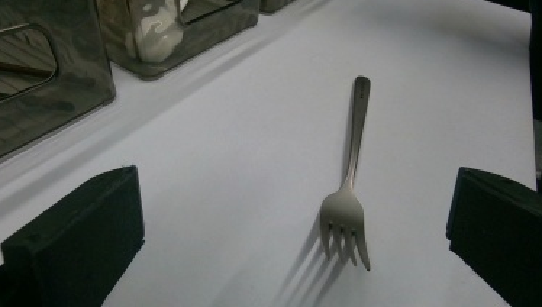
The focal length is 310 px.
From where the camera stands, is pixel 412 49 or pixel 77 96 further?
pixel 412 49

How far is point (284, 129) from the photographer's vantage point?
21.0cm

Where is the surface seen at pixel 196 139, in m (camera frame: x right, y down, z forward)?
(-0.046, -0.008, 0.192)

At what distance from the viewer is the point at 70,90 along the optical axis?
0.581ft

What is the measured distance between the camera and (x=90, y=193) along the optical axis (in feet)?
0.227

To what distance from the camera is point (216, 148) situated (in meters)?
0.189

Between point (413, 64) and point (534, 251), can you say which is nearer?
point (534, 251)

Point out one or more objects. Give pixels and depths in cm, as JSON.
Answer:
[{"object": "fork", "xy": [351, 178], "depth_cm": 18.5}]

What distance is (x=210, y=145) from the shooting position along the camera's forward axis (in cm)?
19.1

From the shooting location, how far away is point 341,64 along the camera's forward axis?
285 millimetres

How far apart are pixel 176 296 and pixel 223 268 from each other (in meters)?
0.023

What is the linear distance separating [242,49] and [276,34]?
50 mm

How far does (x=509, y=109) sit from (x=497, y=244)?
10.21 inches

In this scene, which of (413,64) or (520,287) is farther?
(413,64)

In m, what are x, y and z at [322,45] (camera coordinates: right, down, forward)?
(0.050, -0.105, 0.306)

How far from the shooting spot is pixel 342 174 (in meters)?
0.189

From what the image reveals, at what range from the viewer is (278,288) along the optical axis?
5.33 inches

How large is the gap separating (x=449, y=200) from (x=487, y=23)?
35.4cm
